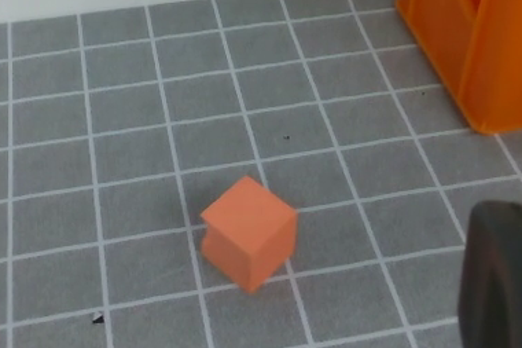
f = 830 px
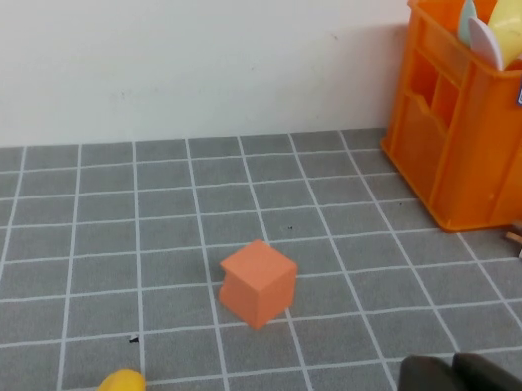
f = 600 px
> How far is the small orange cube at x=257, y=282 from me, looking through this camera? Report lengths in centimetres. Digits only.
38.0
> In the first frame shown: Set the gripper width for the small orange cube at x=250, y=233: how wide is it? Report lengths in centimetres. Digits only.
5.2
